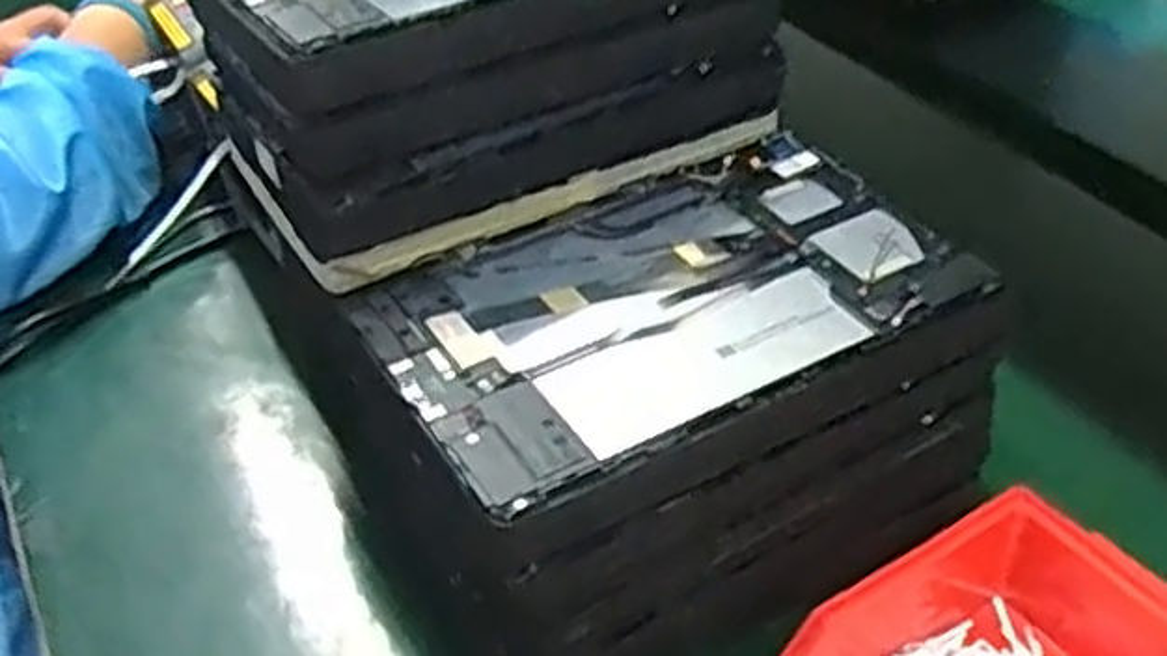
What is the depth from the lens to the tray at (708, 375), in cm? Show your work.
Edges: (405, 516), (999, 281)
Actual span parallel to the image plane ~ 27.2 cm
Span in pixels = sqrt((999 - 405)**2 + (516 - 281)**2) = 639 px
Focal length ~ 1200 px
Distance = focal length * actual span / span in pixels = 1200 * 27.2 / 639 = 51.1 cm
